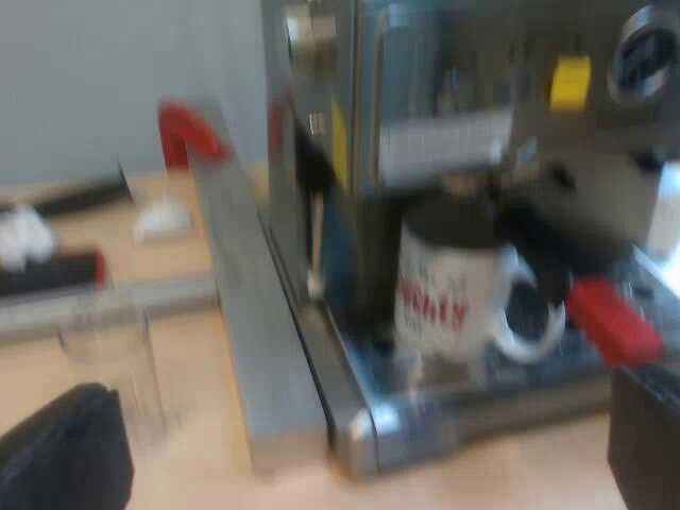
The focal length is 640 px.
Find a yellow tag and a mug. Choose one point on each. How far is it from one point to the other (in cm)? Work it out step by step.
Yellow tag: at (570, 87), depth ≈ 31.2 cm
Mug: at (459, 271), depth ≈ 40.8 cm
Difference across the image ≈ 9.6 cm
Depth difference = 40.8 − 31.2 = 9.6 cm
Distance = √(difference across the image² + depth difference²) = √(9.6² + 9.6²) = 13.6 cm
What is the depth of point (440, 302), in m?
0.428
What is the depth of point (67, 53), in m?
0.740
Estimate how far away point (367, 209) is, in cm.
46.0
